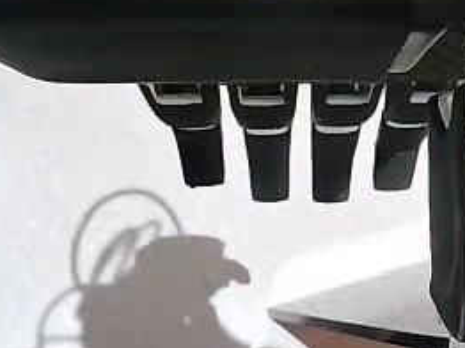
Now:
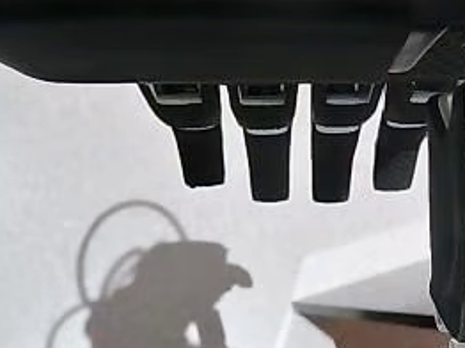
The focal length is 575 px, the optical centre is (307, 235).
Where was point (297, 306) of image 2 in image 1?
[272, 313]
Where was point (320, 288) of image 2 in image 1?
[296, 296]
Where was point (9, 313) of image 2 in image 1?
out of view
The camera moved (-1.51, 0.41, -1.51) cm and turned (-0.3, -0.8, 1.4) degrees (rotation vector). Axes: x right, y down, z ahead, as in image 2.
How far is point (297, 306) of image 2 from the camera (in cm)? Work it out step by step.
Match in image 1: (272, 313)
Lens distortion: small
Corrected for the turn = (272, 313) rotated by (0.3, 0.8, -1.4) degrees = (282, 311)
Shift in x = 282 − 297 = -15 px
Pixels from centre = 282 − 307 = -25 px
Depth = (focal length × move right − pixels from centre × move ahead) ÷ shift = (575 × (-1.51) − (-25) × (-1.51)) ÷ (-15) = (-868.25 − 37.75) ÷ (-15) = -906 ÷ (-15) = 60.4 cm
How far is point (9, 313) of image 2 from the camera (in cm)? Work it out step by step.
Match in image 1: out of view, so can't triangulate
Depth ≈ 54.3 cm
